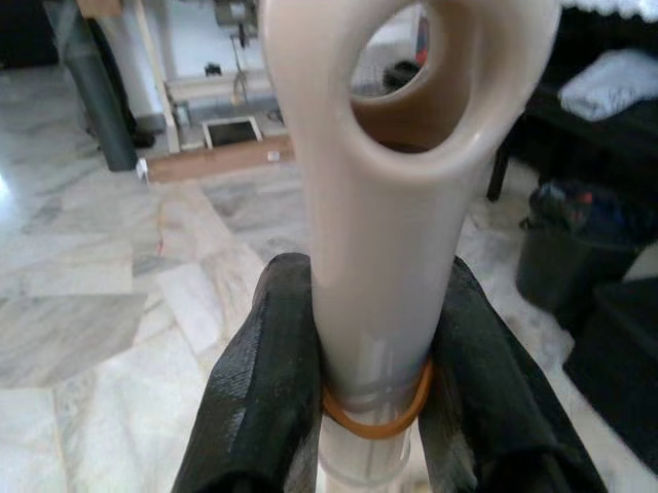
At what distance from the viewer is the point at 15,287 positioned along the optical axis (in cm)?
117.7

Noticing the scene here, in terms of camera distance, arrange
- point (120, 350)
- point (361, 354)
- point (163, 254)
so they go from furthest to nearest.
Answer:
1. point (163, 254)
2. point (120, 350)
3. point (361, 354)

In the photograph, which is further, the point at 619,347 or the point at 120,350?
the point at 120,350

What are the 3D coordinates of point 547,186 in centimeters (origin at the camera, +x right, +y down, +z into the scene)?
(55.2, -15.2, 107.0)

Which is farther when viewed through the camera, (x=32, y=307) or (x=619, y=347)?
(x=32, y=307)

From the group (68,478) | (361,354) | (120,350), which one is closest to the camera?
(361,354)

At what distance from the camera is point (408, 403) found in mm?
71

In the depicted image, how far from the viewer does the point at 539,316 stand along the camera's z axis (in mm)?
1076

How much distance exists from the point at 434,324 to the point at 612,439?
1.025m

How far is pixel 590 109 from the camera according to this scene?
1.014 metres

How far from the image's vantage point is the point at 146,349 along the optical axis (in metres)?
1.013

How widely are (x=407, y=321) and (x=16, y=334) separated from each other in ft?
4.245

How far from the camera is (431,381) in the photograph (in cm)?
7.0

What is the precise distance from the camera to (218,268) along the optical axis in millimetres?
1235

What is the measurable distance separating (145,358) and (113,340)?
111 millimetres

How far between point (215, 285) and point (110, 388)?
36.6 cm

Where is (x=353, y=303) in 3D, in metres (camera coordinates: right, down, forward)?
(0.003, 0.008, 0.059)

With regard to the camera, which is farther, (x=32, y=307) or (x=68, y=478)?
(x=32, y=307)

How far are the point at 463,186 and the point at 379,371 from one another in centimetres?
3.1

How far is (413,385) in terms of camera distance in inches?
2.72

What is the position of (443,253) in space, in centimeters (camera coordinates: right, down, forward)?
(1.5, 0.1, 5.7)

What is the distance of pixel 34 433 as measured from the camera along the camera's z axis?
33.85 inches

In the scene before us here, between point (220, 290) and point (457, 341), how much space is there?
115.5cm
